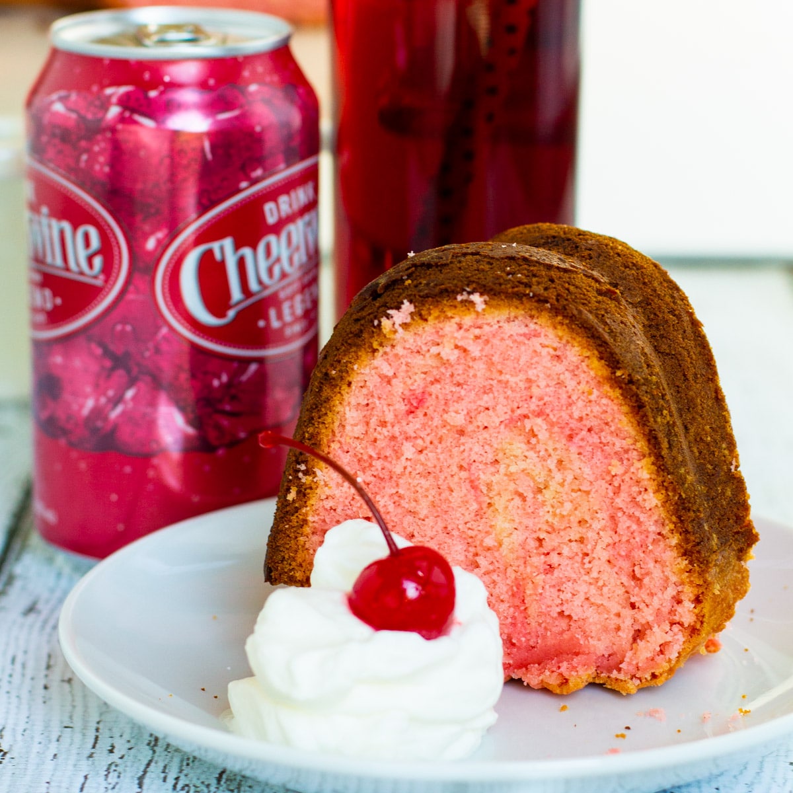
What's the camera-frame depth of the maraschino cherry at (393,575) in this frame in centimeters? About 30.7cm.
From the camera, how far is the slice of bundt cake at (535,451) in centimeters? About 33.2cm.
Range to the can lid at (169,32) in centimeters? About 39.2cm.
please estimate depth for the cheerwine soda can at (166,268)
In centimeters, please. About 38.4cm.
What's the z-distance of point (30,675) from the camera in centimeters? About 36.2cm.
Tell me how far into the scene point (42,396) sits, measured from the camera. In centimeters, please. About 40.6cm.
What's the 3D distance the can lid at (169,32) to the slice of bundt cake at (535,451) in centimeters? About 13.5cm.
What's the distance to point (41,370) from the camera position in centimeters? About 40.4cm.
